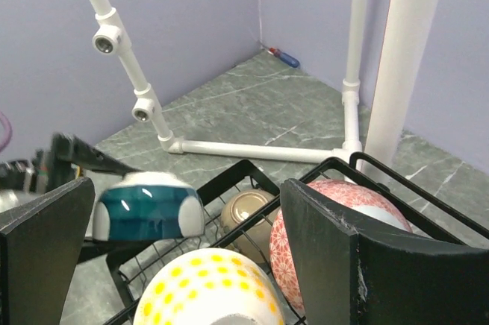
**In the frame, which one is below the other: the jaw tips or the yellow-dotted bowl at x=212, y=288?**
the yellow-dotted bowl at x=212, y=288

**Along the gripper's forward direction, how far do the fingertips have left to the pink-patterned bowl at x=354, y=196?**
around 0.044 metres

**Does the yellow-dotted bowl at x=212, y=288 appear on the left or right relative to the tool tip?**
right

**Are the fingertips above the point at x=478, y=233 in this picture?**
yes

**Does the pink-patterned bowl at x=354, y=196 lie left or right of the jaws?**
right

